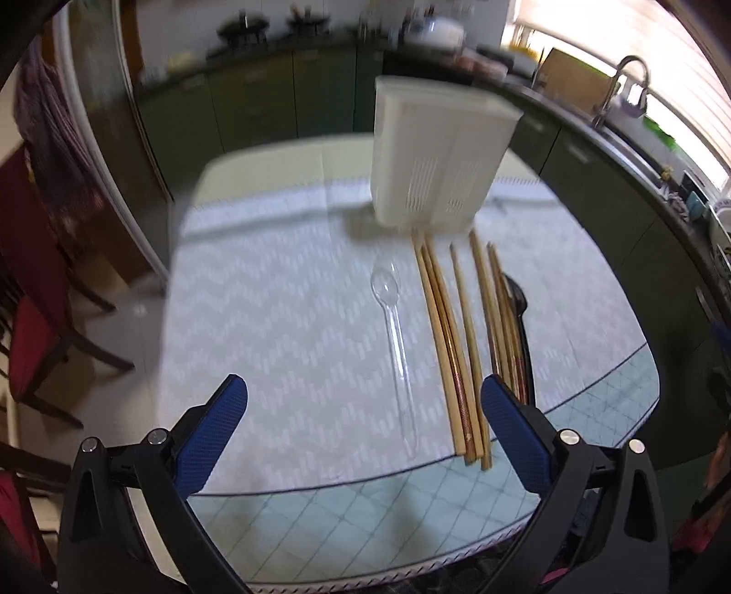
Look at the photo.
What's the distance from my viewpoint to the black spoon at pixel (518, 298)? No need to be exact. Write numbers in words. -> twenty-seven centimetres
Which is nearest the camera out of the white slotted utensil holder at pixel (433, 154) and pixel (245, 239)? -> the white slotted utensil holder at pixel (433, 154)
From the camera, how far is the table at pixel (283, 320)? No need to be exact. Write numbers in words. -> twenty-five centimetres
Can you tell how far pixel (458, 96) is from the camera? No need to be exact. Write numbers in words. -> twenty-four centimetres
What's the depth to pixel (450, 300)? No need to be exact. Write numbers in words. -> twenty-seven centimetres
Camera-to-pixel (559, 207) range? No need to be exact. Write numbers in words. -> thirty-nine centimetres
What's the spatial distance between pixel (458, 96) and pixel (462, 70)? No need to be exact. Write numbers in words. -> ninety centimetres
